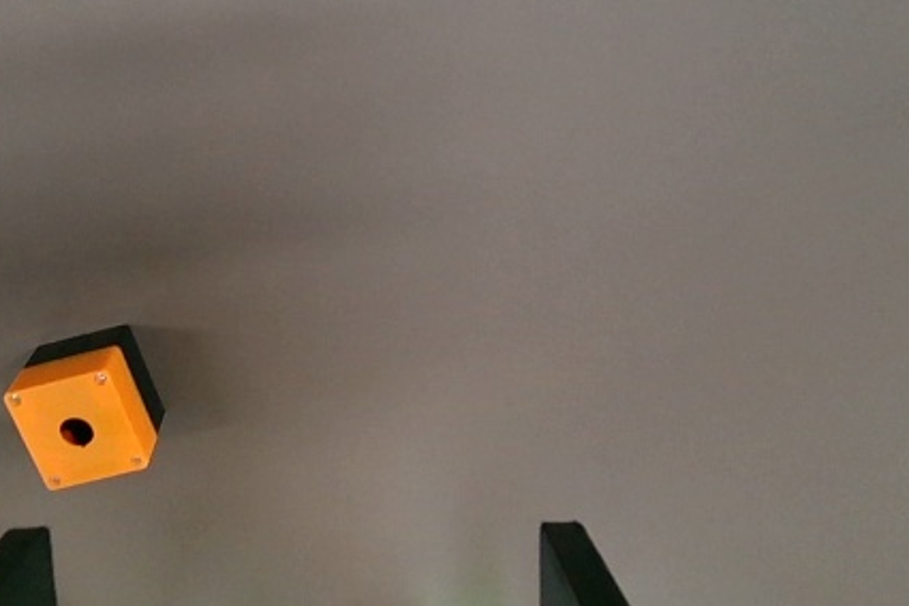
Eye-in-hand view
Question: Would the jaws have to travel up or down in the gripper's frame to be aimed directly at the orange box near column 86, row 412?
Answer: It's down in the gripper's frame.

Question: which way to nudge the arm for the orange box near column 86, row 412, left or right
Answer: I'm going with left.

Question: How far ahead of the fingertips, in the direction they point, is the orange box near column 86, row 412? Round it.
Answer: The orange box near column 86, row 412 is 36 cm ahead.

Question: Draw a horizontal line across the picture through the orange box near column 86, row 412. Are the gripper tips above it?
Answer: No.

